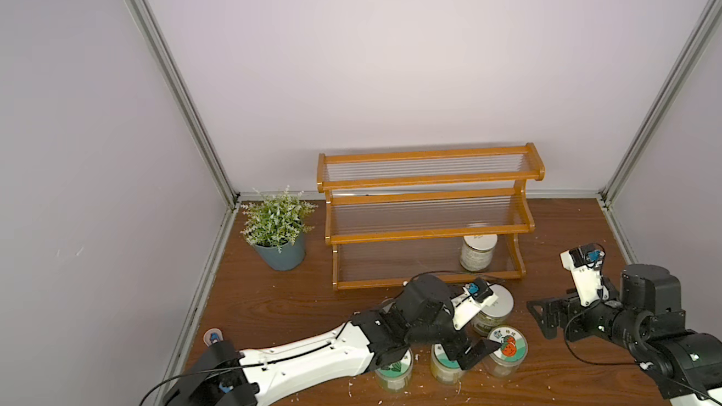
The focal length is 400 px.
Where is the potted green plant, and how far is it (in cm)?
(276, 227), 96.5 cm
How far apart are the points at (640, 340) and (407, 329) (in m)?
0.310
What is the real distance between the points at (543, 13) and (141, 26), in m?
0.873
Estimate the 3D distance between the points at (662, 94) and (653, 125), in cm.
8.5
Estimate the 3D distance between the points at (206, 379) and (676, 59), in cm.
114.6
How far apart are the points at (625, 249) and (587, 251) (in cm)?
66.1
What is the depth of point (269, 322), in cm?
99.4
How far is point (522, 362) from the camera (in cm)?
82.9
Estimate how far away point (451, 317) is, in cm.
69.4
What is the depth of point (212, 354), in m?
0.459
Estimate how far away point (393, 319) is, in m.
0.631
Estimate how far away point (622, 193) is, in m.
1.224
